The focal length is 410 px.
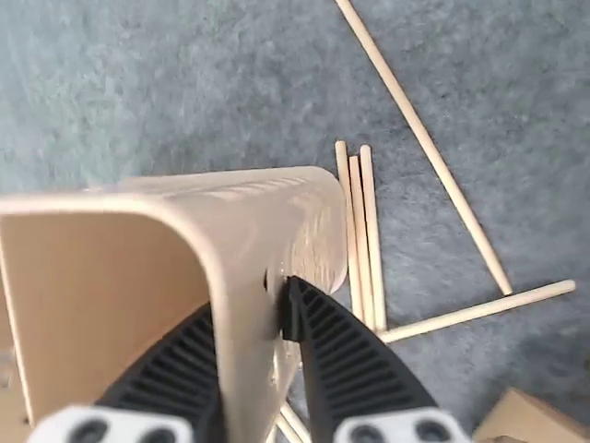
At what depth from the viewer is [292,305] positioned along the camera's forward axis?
0.12 metres

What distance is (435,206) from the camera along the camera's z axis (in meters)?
0.22

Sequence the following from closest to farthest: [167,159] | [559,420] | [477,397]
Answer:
[559,420] < [477,397] < [167,159]

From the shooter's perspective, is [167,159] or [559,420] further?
[167,159]

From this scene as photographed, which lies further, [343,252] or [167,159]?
[167,159]

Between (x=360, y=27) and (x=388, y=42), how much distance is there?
0.70 inches

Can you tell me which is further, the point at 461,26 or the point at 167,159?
the point at 167,159

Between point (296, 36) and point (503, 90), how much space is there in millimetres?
115

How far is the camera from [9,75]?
0.949 ft

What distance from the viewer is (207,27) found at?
0.826 ft

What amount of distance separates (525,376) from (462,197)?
0.10 metres

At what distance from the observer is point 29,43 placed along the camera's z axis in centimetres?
28.5

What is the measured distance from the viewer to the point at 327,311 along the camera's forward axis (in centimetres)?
11.1

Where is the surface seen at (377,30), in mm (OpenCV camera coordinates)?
(39, -103, 225)

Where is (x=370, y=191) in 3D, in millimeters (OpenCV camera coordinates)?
(36, -16, 225)

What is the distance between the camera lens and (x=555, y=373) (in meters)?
0.21

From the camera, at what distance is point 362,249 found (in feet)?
0.75

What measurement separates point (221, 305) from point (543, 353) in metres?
0.19

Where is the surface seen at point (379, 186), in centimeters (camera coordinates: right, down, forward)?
(4.1, -1.9, 22.7)

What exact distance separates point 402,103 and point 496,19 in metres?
0.06

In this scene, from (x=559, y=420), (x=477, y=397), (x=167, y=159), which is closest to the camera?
(x=559, y=420)

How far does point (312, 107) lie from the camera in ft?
0.77

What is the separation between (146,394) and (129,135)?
0.22 m
